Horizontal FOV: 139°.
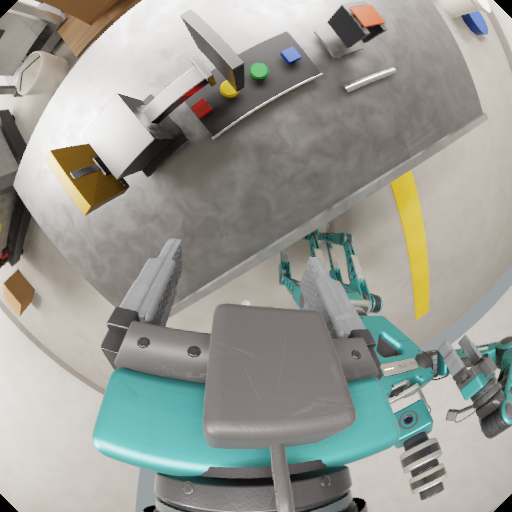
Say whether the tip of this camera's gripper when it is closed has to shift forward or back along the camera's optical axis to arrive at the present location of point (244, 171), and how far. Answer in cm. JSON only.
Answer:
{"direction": "forward", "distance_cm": 30.0}

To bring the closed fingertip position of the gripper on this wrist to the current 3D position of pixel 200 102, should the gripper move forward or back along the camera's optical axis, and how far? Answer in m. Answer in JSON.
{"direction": "forward", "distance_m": 0.172}

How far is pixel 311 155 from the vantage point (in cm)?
44.3

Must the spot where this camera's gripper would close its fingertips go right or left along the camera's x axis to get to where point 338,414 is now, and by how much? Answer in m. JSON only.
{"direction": "right", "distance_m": 0.025}

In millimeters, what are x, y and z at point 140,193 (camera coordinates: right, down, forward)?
(-294, -159, 464)

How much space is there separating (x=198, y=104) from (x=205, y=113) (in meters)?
0.03

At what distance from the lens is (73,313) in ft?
6.21

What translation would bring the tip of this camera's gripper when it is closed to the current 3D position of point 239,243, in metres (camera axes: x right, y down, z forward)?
(-0.035, -0.039, 0.394)

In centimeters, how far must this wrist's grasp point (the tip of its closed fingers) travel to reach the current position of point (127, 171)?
30.2

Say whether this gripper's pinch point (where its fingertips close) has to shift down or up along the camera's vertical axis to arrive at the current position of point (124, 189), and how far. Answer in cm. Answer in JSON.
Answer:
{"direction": "up", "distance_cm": 14.0}

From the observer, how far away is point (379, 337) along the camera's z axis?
565 mm

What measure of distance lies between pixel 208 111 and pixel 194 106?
0.103 ft

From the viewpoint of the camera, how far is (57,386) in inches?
87.62

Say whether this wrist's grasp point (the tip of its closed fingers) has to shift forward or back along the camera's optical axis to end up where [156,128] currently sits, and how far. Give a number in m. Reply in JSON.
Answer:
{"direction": "forward", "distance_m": 0.138}

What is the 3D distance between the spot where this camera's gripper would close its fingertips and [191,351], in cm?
10.0

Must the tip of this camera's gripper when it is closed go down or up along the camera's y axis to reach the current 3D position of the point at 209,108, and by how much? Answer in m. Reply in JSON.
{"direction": "up", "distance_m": 0.297}

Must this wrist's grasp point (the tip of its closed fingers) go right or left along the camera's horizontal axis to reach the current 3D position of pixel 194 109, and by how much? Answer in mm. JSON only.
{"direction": "left", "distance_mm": 114}

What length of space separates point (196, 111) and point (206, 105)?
0.02m

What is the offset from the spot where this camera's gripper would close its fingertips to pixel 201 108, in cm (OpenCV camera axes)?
(-10.0, -29.8, 17.9)

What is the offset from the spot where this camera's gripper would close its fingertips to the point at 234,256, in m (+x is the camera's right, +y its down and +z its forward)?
(-0.050, -0.004, 0.414)
